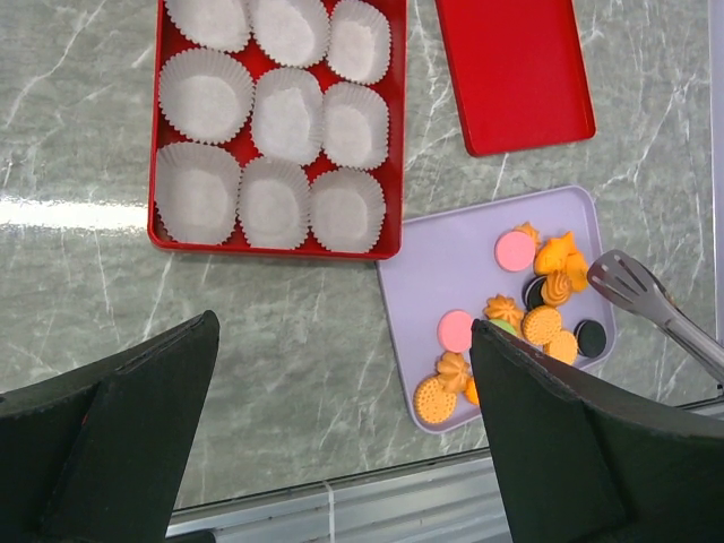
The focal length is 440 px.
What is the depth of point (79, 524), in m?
0.08
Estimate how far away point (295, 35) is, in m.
0.39
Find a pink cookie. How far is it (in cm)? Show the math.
Location: (516, 246)
Edges: (494, 251), (534, 251)
Size in pixels = 534 - 494 = 40 px
True size ≈ 4.6 cm
Distance = focal length * true size / size in pixels = 440 * 4.6 / 40 = 50.6 cm
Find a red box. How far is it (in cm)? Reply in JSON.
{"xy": [170, 40], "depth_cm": 35.6}
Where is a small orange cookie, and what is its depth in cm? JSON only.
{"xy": [544, 321], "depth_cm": 49.8}
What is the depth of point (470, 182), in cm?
48.7
